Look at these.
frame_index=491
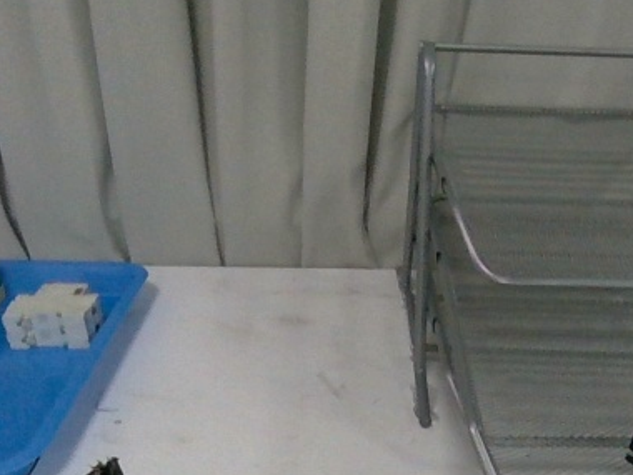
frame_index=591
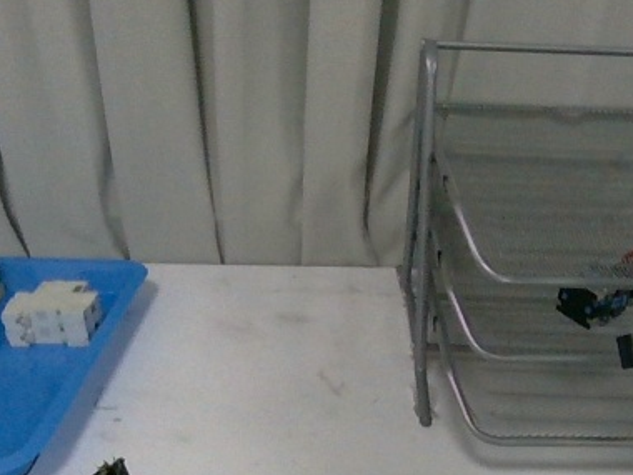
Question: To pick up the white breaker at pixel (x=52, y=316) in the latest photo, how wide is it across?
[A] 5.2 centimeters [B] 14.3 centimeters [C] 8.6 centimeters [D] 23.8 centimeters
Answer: C

